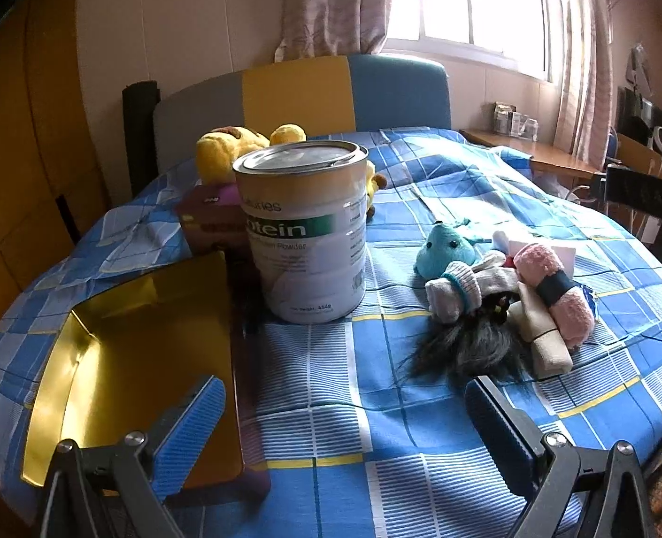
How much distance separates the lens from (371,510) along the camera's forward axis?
0.483 feet

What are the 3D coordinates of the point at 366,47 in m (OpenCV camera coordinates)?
(0.126, -0.888, 0.894)

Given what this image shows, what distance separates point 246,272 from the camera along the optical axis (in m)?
0.35

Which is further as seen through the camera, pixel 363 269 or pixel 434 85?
pixel 434 85

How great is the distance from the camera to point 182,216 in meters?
0.32

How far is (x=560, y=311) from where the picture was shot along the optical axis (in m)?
0.23

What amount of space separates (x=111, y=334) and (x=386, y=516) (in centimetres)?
40.0

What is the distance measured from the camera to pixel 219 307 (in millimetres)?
332

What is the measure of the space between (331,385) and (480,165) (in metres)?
0.62

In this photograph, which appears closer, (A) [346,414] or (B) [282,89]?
(A) [346,414]

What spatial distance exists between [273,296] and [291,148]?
0.523ft

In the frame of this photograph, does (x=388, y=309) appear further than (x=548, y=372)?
Yes

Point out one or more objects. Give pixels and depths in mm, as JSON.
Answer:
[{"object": "pink rolled towel", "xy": [555, 290], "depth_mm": 240}, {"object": "cream roll", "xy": [542, 334], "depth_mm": 225}, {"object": "maroon box", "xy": [211, 223], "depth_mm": 319}, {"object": "protein powder tin", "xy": [307, 230], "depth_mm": 240}, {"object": "yellow plush", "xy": [227, 144], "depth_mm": 294}, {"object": "teal plush", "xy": [443, 254], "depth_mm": 316}]

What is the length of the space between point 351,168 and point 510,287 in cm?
20.3

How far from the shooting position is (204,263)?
0.34m

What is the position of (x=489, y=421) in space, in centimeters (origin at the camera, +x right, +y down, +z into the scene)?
(5.3, 5.1, 7.6)

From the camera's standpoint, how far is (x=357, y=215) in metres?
0.26

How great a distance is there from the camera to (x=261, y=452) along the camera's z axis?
0.19 meters
